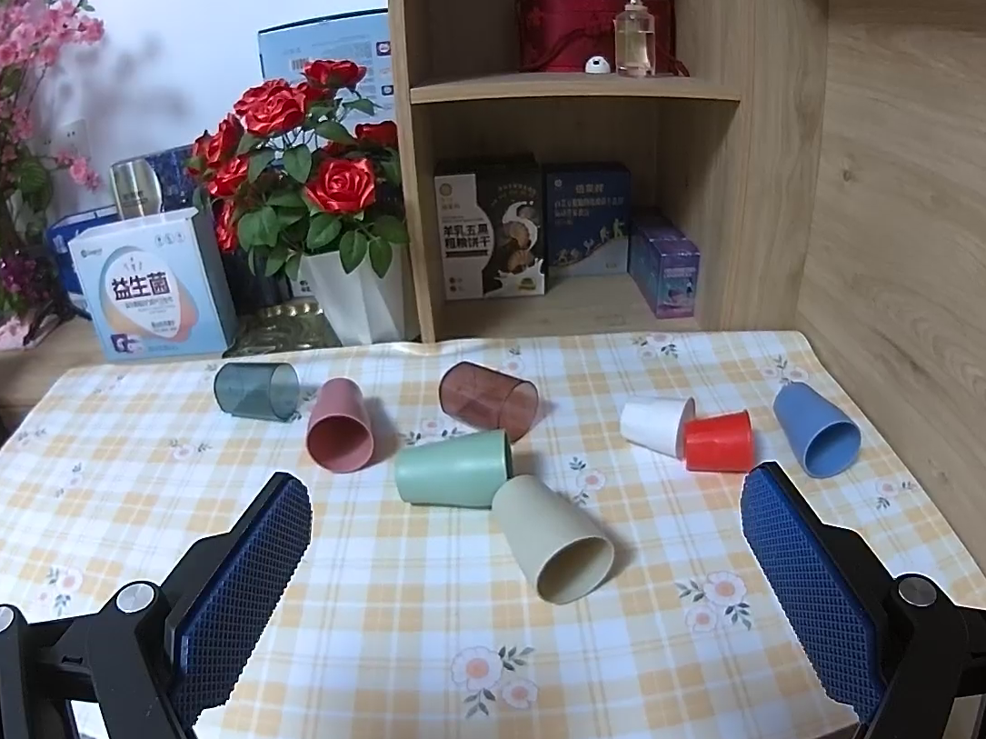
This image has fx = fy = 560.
(1) With the blue cup @ (825, 439) as the reference, is the white flower vase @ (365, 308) to its left or right in the image?
a: right b: left
Solution: b
(2) Is the beige cup @ (572, 571) slimmer than 3.2 cm?
a: Yes b: No
Solution: b
(3) Which way along the image's horizontal axis does the white flower vase need to go to meet the red cup @ (719, 444)? Select left or right.
a: left b: right
Solution: b
(4) Which direction, right or left, gets the box @ (587, 197) over to the white flower vase?
a: right b: left
Solution: b
(5) If you use the beige cup @ (572, 571) as a reference, is the blue cup @ (825, 439) on the left or the right in the photo?
a: left b: right
Solution: b
(6) Would a robot that picked up the blue cup @ (825, 439) and carried it to the box @ (587, 197) need to move it farther from the camera or closer to the camera?
a: farther b: closer
Solution: a
